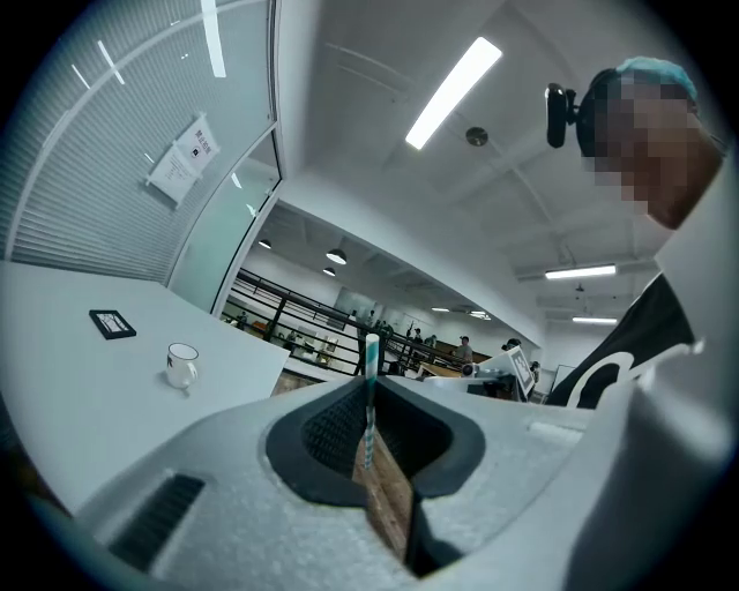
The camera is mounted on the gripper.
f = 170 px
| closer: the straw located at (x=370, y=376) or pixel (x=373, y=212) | The straw located at (x=370, y=376) |
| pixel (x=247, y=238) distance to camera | 1.84 m |
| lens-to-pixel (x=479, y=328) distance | 4.82 m |
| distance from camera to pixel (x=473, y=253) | 3.21 m |
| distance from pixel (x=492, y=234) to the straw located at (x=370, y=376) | 4.09 m |
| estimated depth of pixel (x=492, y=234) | 3.06 m |
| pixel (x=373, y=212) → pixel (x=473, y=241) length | 2.20 m |
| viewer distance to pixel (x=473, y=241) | 3.21 m |
